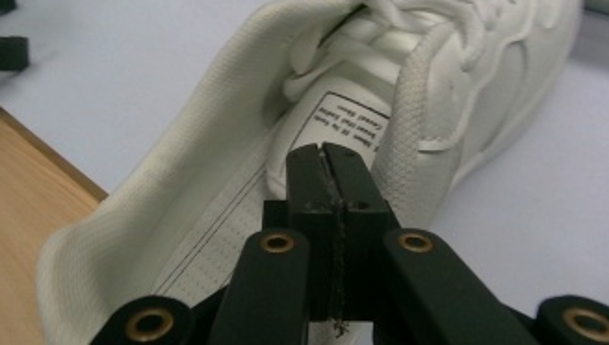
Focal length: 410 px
The spot at pixel [353, 93] is at a depth of 159 millimetres.
As for the spot at pixel [390, 258] and the tongue seen at [353, 121], the farther away is the tongue seen at [353, 121].
From the viewpoint of this photo, the spot at pixel [23, 188] is 237 millimetres away.
From the camera, the spot at pixel [194, 227] is more distant than the spot at pixel [405, 199] by 38 millimetres.
